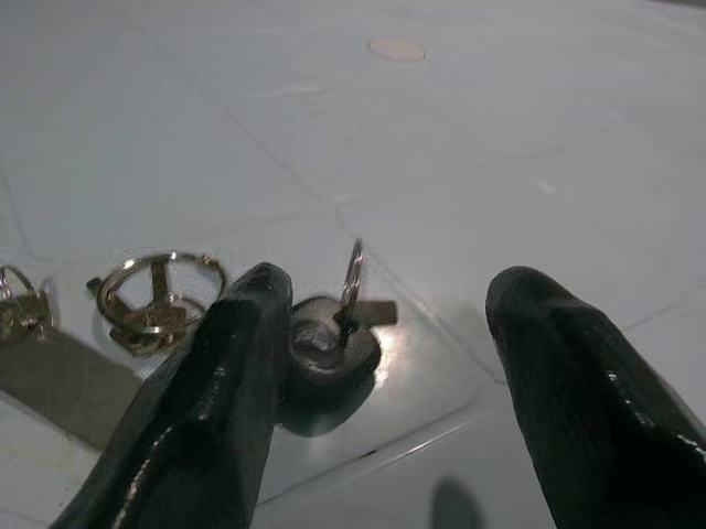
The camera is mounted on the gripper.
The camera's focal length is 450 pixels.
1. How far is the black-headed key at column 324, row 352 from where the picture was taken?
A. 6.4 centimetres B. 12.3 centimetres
B. 12.3 centimetres
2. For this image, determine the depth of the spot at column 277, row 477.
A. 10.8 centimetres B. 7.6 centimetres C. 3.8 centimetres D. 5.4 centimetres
A. 10.8 centimetres
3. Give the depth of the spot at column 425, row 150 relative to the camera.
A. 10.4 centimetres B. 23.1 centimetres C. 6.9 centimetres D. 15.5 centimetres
B. 23.1 centimetres
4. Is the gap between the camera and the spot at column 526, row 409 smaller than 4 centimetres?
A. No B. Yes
A. No
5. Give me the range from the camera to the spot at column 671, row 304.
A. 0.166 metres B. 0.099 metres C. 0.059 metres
A. 0.166 metres
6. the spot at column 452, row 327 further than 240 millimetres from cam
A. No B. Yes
A. No
